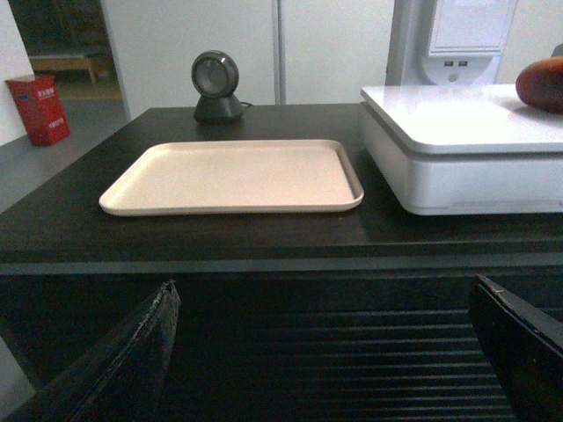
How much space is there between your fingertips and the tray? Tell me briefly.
40.1 cm from the fingertips.

